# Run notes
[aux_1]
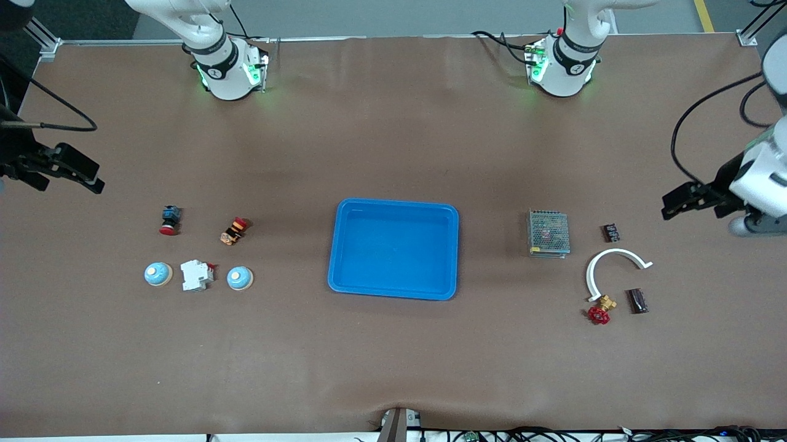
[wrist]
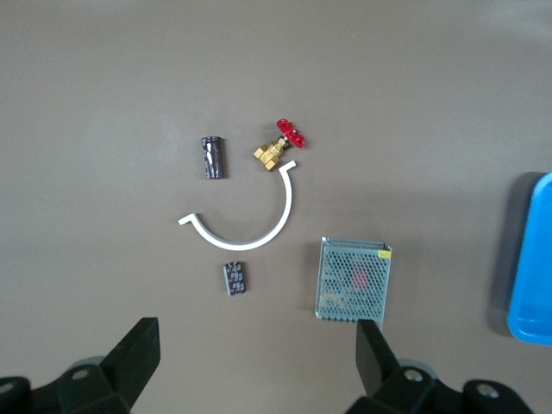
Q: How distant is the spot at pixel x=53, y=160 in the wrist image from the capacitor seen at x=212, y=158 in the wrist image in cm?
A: ~26.3 centimeters
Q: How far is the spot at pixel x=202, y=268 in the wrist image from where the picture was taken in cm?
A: ~54.1 centimeters
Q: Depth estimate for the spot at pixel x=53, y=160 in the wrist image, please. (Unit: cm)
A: ~52.8 centimeters
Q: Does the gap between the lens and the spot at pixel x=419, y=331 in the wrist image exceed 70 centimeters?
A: No
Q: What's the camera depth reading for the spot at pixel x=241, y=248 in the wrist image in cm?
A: ~51.1 centimeters
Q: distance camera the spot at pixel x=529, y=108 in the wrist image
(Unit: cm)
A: ~49.9 centimeters
